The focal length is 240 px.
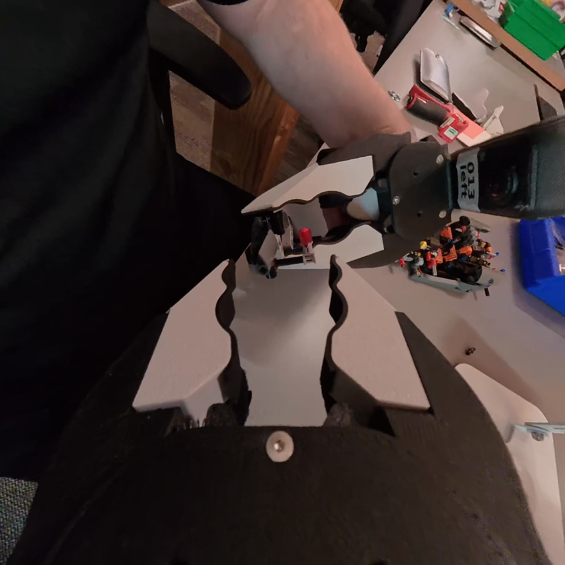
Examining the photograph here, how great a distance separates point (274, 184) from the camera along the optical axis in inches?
52.20

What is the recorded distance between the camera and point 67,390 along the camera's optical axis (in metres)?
0.23

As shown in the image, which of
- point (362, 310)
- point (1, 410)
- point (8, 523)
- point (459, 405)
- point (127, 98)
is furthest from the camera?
point (8, 523)

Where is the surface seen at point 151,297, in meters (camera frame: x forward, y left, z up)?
(0.235, 0.130, -0.015)

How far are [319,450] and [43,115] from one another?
0.578 feet

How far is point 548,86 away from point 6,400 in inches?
80.97

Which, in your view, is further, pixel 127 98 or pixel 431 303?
pixel 431 303

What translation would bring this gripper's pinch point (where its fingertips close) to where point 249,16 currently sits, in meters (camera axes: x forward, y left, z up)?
(0.093, 0.035, 0.260)

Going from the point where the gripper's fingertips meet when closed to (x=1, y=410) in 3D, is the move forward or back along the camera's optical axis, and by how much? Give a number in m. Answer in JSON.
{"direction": "forward", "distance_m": 0.062}

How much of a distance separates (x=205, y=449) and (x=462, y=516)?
0.05 meters

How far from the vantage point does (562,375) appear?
1.215 ft

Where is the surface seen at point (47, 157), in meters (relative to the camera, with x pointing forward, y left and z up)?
(0.119, 0.118, 0.062)

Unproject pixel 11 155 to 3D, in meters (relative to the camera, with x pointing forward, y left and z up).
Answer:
(0.106, 0.121, 0.056)

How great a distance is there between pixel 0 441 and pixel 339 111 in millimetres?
488

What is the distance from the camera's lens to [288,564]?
3.6 cm

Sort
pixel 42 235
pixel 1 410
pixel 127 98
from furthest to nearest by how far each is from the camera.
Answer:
pixel 1 410
pixel 127 98
pixel 42 235

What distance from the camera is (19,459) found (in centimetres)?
24.9

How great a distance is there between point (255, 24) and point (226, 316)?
323 mm

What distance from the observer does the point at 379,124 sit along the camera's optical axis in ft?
0.83

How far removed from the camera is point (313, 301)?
0.28 metres

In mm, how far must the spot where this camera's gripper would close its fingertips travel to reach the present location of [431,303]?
286

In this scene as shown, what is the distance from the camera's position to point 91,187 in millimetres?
143

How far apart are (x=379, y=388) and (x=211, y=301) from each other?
0.07m

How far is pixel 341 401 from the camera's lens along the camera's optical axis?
73 millimetres

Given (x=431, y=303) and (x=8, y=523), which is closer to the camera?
(x=431, y=303)

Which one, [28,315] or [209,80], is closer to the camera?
[28,315]

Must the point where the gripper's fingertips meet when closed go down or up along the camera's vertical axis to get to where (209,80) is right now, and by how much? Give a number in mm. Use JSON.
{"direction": "up", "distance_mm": 274}
